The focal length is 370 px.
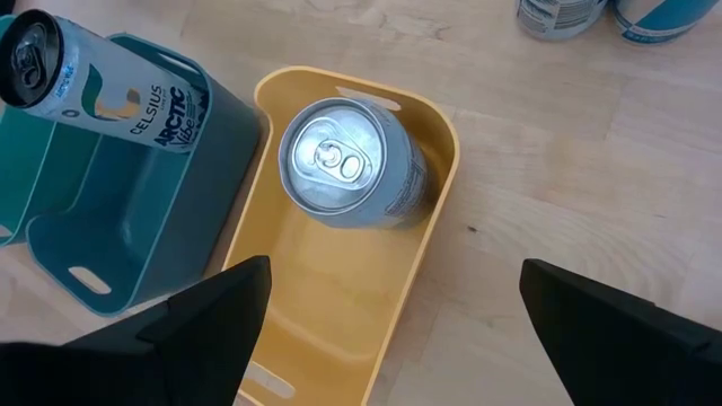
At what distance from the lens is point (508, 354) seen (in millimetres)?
249

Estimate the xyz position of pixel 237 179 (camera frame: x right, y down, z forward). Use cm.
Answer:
(-11.0, -2.3, 32.2)

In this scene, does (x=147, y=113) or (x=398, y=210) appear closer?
(x=398, y=210)

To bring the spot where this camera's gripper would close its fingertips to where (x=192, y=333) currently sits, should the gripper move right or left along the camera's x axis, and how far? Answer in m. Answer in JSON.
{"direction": "left", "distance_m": 0.041}

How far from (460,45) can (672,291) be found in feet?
0.71

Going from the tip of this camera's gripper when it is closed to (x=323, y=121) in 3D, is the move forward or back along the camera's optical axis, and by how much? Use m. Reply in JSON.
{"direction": "forward", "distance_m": 0.064}

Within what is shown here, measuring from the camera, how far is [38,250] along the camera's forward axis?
307 mm

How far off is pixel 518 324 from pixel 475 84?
0.17 meters

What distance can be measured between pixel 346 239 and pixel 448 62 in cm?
15.9

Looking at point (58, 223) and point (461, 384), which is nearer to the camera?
point (461, 384)

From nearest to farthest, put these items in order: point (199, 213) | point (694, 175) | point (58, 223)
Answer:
point (694, 175) → point (199, 213) → point (58, 223)

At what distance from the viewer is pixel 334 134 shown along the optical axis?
169 millimetres

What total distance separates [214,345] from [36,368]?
38mm

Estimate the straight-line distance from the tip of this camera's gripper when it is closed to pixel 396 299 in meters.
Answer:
0.17

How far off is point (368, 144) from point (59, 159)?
0.31 meters

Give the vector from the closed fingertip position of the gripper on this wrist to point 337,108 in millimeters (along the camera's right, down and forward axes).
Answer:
(-22, -64, 63)

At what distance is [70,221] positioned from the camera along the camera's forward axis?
13.16 inches

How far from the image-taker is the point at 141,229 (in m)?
0.37

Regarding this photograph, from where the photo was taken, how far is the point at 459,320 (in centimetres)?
26.2

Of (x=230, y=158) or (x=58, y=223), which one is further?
(x=58, y=223)

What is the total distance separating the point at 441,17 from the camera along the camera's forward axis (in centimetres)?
28.5

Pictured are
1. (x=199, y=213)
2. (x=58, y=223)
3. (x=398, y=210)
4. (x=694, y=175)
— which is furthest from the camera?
(x=58, y=223)

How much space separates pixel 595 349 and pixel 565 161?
20.1 centimetres

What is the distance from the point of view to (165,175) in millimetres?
367

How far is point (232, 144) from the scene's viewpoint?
0.966 feet

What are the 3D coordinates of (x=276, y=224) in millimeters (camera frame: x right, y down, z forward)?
(-70, 16, 301)

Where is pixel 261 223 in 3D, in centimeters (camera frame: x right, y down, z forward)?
(-7.9, 1.4, 28.6)
